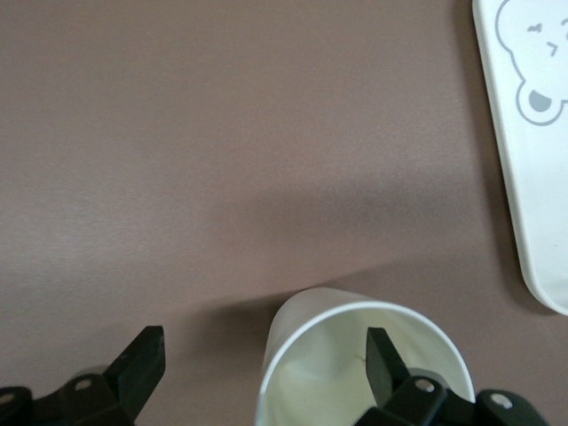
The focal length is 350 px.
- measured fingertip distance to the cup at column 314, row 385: 2 in.
